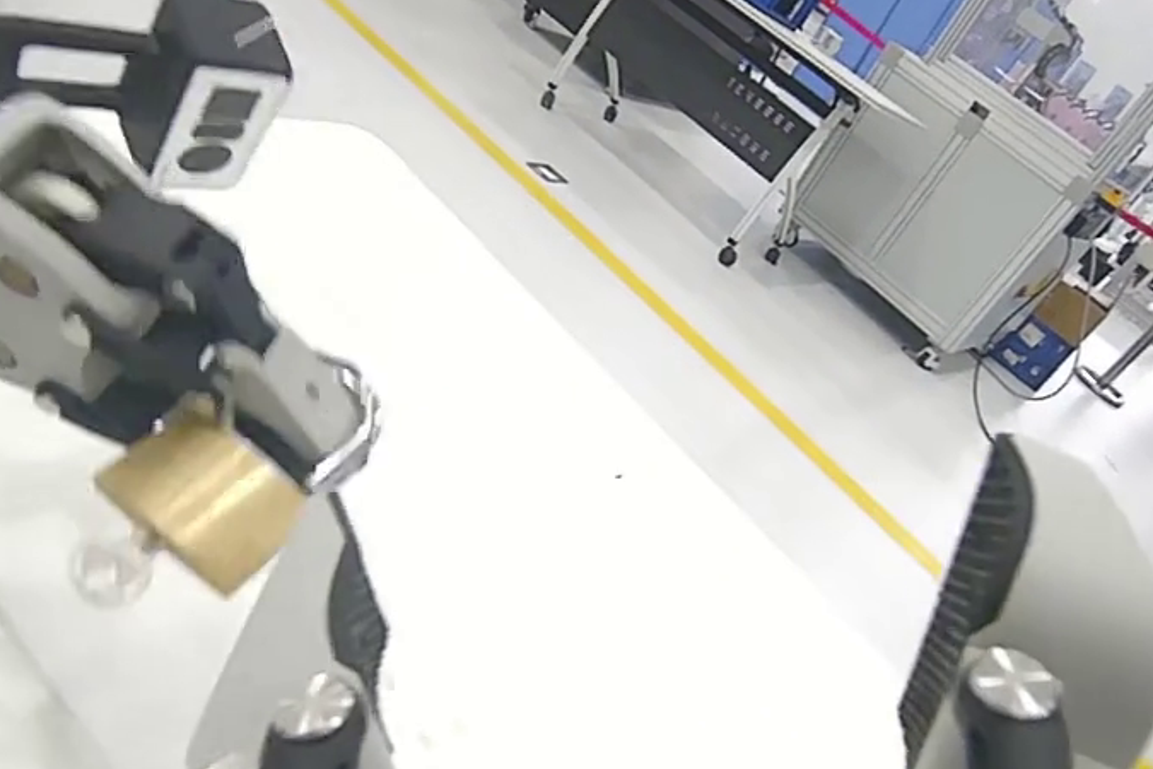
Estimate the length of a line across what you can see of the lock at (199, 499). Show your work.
Actual size ≈ 3.8 cm
Edges: (155, 548), (250, 445)
Size in pixels = √((250 − 155)² + (548 − 445)²) = 140 px
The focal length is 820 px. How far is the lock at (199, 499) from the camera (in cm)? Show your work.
Distance = focal length × actual size ÷ size in pixels = 820 × 3.8 ÷ 140 = 22.3 cm
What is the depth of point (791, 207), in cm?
320.1
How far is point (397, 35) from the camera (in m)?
3.150
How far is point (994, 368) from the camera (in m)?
3.611
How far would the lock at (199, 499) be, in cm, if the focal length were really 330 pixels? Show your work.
Distance = focal length × actual size ÷ size in pixels = 330 × 3.8 ÷ 140 = 9.0 cm
